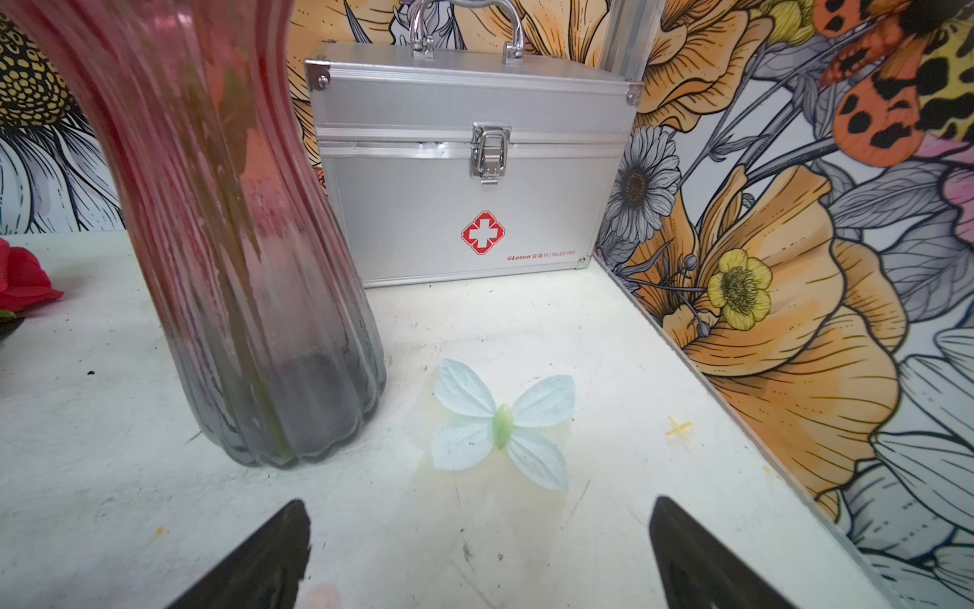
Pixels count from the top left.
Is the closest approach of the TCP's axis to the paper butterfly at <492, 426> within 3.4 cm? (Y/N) N.
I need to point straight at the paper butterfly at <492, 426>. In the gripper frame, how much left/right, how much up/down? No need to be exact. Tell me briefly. Move 1 cm right and 7 cm down.
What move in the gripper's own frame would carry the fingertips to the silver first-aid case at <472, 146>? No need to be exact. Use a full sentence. The gripper-frame move from the fingertips to the silver first-aid case is 1 cm left, 8 cm up and 23 cm forward.
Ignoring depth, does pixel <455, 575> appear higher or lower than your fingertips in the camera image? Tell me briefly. In the camera image, pixel <455, 575> appears lower than the fingertips.
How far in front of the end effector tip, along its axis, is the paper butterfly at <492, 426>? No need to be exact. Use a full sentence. The approach depth from the fingertips to the paper butterfly at <492, 426> is about 11 cm.
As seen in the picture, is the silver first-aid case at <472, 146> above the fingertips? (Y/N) Y.
